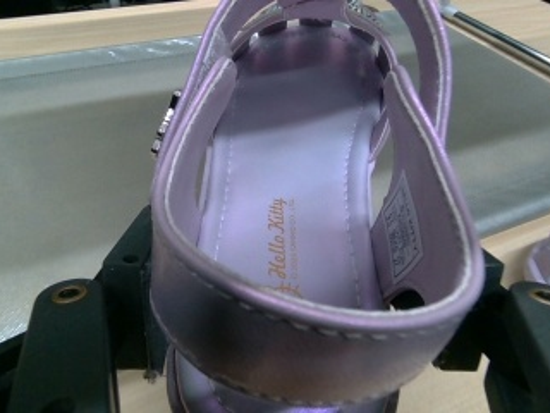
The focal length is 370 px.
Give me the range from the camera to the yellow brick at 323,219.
Not visible
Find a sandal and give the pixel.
301,172
